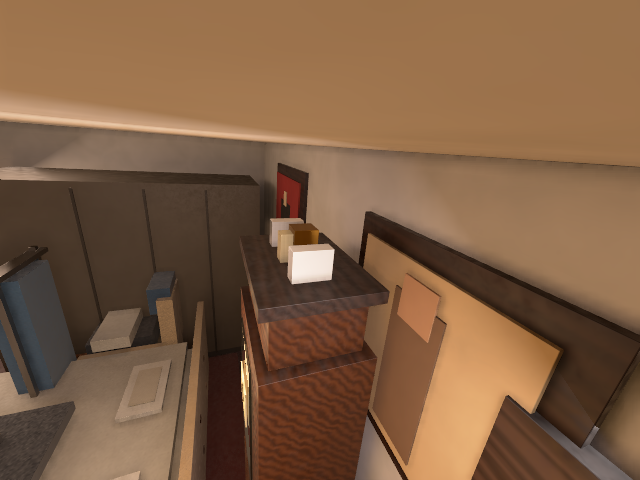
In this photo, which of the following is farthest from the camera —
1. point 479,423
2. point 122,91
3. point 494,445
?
point 479,423

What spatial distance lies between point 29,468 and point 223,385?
5.406ft

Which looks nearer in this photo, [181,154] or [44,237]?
[44,237]

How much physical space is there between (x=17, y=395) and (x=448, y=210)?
3.35 m

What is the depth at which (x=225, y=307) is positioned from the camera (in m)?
3.29

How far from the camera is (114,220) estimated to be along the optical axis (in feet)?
8.44

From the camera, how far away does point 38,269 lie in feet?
6.75

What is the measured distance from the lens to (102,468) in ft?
5.51

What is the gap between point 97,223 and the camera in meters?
2.53

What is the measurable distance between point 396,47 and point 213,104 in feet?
0.24

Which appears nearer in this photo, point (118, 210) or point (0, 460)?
point (0, 460)

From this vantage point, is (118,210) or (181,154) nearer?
(118,210)

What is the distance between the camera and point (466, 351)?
716 millimetres

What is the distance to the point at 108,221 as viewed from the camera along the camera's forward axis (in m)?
2.56

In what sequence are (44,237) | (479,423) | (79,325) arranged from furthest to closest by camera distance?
1. (79,325)
2. (44,237)
3. (479,423)

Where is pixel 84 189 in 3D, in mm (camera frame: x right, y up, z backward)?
(-2154, 462, -2409)

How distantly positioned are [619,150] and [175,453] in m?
2.60

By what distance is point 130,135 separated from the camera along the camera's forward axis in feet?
10.56

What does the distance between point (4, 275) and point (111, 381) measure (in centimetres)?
114.3

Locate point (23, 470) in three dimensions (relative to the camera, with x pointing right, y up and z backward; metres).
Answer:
(-1.736, -1.350, -1.542)

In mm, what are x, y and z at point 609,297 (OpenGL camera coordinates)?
(530, -105, -482)

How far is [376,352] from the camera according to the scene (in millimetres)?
1146

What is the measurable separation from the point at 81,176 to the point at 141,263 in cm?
102.1
